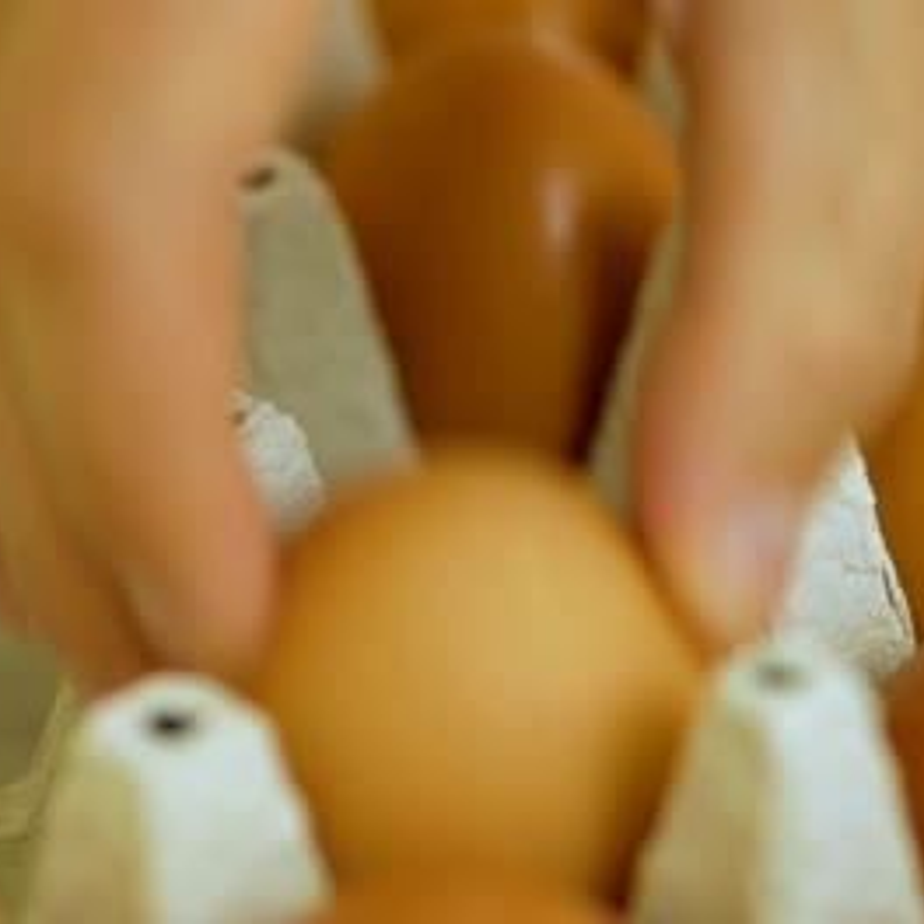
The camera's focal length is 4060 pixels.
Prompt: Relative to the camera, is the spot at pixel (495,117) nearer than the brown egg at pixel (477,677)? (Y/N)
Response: N.

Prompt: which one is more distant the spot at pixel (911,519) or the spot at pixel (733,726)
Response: The spot at pixel (911,519).

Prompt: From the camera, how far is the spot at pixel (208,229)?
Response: 15.6 inches.

